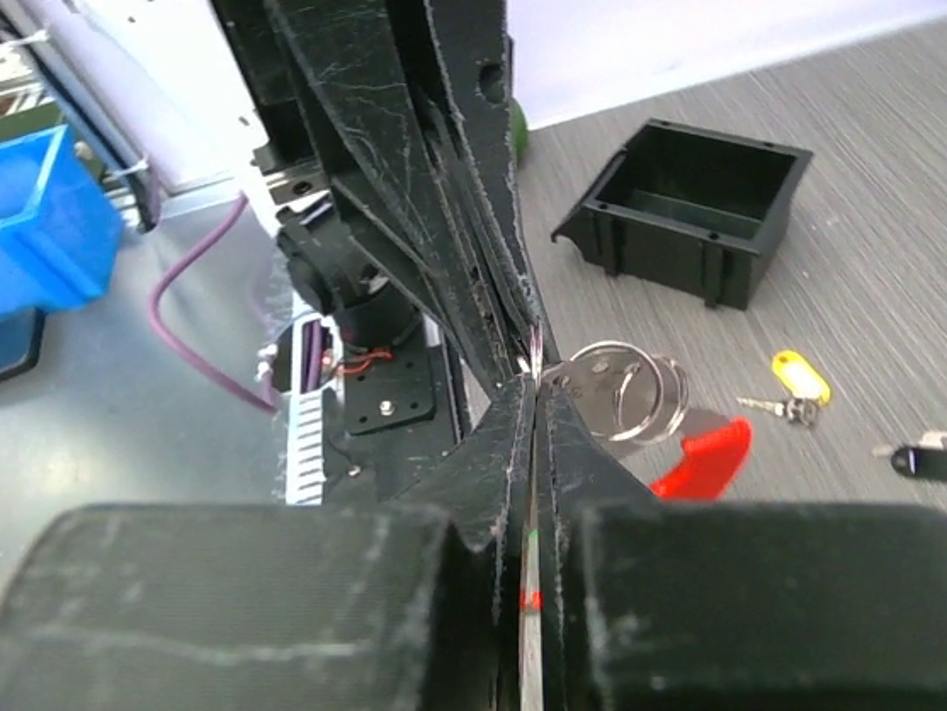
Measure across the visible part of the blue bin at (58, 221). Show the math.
Actual size ≈ 18.2 cm
Edge pixels: (61, 126), (61, 308)
Size in pixels = 308 - 126 = 182 px
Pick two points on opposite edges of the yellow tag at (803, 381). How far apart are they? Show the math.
Actual size ≈ 4.9 cm
Edge pixels: (776, 354), (825, 403)
Size in pixels = √((825 - 776)² + (403 - 354)²) = 69 px
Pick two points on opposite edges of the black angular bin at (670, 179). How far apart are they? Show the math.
Actual size ≈ 13.2 cm
Edge pixels: (653, 281), (703, 129)
Size in pixels = √((703 - 653)² + (281 - 129)²) = 160 px
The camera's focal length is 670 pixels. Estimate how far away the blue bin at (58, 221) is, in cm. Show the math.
Distance from the camera = focal length × actual size / size in pixels = 670 × 18.2 / 182 = 67.0 cm
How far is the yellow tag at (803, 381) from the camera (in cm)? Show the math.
Distance from the camera = focal length × actual size / size in pixels = 670 × 4.9 / 69 = 47.6 cm
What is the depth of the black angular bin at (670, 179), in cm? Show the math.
Distance from the camera = focal length × actual size / size in pixels = 670 × 13.2 / 160 = 55.3 cm
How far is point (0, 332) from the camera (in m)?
0.623
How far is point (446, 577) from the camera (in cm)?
4.7
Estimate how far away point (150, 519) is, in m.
0.034
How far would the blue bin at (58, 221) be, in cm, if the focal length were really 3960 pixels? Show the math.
Distance from the camera = focal length × actual size / size in pixels = 3960 × 18.2 / 182 = 396.0 cm
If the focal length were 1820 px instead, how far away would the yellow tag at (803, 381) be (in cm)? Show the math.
Distance from the camera = focal length × actual size / size in pixels = 1820 × 4.9 / 69 = 129.2 cm
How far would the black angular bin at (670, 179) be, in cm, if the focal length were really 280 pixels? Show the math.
Distance from the camera = focal length × actual size / size in pixels = 280 × 13.2 / 160 = 23.1 cm
